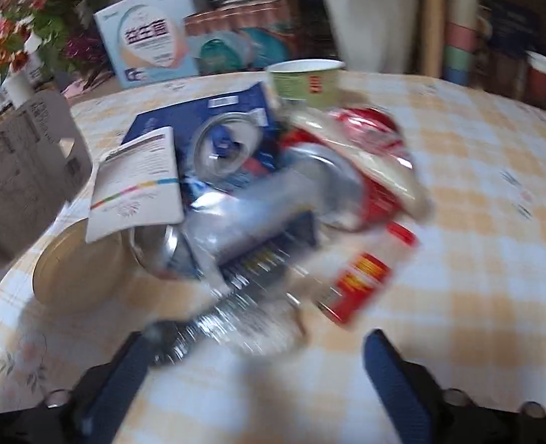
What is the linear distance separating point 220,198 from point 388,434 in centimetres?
15.9

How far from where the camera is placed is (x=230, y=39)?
0.49m

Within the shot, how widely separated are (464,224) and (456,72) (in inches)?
15.32

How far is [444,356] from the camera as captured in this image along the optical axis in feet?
0.47

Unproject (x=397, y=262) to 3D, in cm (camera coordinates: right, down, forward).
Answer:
(8.2, 2.5, 19.2)

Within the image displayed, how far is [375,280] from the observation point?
6.91 inches

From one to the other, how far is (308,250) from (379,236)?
53 mm

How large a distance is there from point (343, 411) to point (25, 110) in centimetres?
26.3

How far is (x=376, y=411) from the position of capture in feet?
0.42

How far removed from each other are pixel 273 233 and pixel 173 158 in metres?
0.11

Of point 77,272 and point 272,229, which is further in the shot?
point 77,272

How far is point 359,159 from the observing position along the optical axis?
8.27 inches

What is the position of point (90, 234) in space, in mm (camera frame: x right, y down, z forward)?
(-123, 6, 184)

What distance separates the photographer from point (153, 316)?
0.18m

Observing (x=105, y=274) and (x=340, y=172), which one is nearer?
(x=340, y=172)

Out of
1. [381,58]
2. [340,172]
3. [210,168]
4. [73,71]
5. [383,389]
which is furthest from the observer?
[73,71]

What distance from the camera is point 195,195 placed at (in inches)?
8.29

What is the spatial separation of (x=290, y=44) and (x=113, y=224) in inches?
18.03

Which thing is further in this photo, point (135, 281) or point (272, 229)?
point (135, 281)

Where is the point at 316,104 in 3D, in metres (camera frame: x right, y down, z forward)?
(0.047, -0.128, 0.319)

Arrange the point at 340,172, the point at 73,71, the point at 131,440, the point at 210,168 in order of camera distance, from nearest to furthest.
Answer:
the point at 131,440 < the point at 340,172 < the point at 210,168 < the point at 73,71

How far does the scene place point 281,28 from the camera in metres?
0.46

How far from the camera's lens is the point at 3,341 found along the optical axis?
17.5 centimetres
